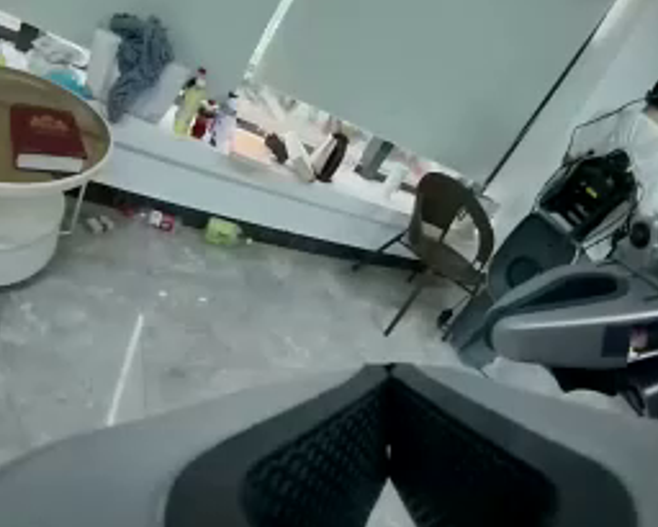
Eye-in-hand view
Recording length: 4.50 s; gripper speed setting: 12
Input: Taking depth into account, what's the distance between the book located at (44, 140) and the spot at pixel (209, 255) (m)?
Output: Around 0.87 m
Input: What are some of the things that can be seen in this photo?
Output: There is a round table, a dark red book, a folding chair, bottles, a bundle of grey-blue cloth and some grey and black equipment.
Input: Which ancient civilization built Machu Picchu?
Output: The Inca
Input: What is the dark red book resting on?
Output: The round table
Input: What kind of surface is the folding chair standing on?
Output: A grey indoor floor
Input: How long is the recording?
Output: The recording is 4.50 s long.
